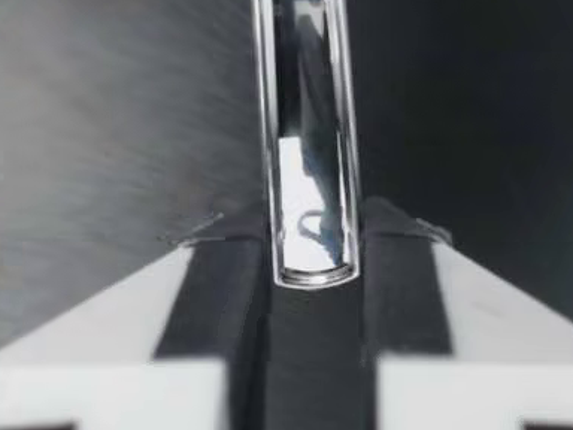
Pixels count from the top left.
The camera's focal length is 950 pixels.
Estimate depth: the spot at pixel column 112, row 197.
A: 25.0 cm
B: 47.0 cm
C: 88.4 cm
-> A
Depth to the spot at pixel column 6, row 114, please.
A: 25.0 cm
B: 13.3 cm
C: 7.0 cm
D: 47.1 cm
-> A
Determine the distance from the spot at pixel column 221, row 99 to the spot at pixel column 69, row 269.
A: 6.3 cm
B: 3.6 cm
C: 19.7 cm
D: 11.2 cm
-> A
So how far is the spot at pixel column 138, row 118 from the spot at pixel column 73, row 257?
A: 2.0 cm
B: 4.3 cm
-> B
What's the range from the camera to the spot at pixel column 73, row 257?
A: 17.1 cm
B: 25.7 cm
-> B
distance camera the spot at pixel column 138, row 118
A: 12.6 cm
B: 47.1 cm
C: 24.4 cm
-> C
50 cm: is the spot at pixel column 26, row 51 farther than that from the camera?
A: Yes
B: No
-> B
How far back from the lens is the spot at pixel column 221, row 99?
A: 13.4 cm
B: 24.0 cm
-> B
